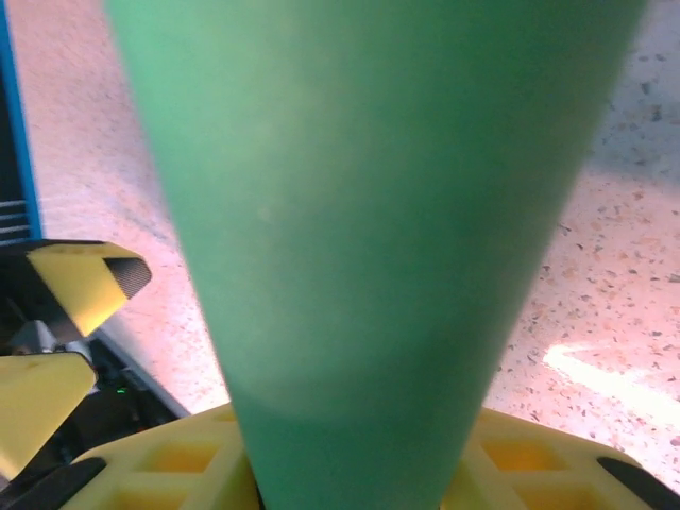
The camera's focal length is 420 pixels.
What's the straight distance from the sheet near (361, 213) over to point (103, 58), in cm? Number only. 37.9
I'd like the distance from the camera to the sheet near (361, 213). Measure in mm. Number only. 42
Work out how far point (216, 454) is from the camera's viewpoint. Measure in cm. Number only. 6.4
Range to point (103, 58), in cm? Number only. 32.9
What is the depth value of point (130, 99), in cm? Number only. 31.8
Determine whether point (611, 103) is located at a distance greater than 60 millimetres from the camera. yep
